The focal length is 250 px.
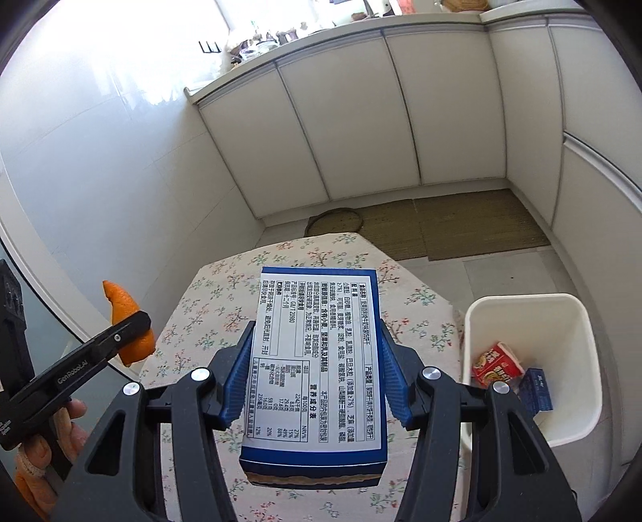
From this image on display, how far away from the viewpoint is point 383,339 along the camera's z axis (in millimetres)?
100

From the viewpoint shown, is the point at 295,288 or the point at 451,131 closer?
the point at 295,288

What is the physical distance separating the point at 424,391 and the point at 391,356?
22 millimetres

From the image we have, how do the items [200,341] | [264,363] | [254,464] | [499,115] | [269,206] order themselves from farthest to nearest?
1. [269,206]
2. [499,115]
3. [200,341]
4. [264,363]
5. [254,464]

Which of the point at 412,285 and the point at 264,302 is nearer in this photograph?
the point at 264,302

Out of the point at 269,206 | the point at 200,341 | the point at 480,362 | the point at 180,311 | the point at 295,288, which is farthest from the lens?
the point at 269,206

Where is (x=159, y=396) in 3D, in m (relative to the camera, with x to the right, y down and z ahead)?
(-0.055, 0.046, 0.066)

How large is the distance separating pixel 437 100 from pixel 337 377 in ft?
3.131

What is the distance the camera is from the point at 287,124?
848 millimetres

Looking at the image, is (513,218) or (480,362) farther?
(513,218)

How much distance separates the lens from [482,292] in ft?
1.907

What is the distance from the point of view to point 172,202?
73.8cm

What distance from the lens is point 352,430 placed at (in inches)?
3.07

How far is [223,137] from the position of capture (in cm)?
92.1

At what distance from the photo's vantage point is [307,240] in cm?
55.2

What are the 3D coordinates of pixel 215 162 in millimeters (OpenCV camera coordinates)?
(-440, -452, 954)

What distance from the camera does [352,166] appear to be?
0.931 m

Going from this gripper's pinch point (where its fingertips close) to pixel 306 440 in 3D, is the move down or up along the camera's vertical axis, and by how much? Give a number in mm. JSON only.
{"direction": "down", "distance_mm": 29}

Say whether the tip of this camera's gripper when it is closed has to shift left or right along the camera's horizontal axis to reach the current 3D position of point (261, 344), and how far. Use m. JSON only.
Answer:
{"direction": "left", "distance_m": 0.025}

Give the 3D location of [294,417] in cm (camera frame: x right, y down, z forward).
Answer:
(-0.9, 5.9, 8.3)

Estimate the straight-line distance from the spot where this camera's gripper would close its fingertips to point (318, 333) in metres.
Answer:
0.026

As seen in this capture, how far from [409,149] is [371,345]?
933mm

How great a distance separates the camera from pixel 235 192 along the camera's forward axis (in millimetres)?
1074

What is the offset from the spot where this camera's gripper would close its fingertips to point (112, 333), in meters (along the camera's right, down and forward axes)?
(-0.154, 0.014, 0.004)

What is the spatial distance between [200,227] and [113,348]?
2.670ft

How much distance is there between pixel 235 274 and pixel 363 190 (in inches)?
26.73

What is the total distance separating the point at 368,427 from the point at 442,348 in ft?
0.838
